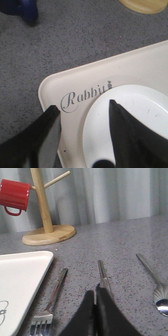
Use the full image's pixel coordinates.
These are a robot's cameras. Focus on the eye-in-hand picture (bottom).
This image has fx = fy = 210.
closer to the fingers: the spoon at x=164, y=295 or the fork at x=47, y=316 the fork
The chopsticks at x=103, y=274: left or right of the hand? right
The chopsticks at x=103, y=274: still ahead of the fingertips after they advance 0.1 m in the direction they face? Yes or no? yes
